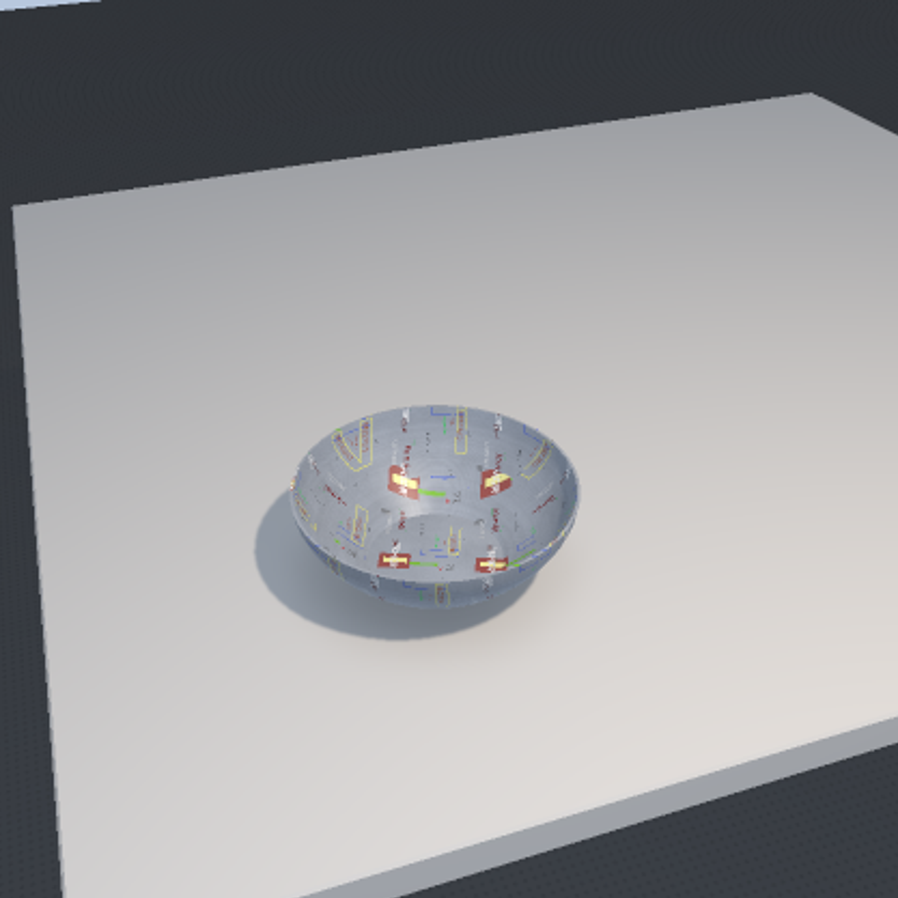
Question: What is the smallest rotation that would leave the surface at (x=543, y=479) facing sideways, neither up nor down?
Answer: 31°

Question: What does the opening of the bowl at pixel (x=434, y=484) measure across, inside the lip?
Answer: 0.174 m

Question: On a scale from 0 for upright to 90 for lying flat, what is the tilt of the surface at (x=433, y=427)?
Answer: 22°

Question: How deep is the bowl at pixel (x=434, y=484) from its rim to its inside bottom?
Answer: 0.059 m

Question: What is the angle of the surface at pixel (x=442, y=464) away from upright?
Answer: 41°

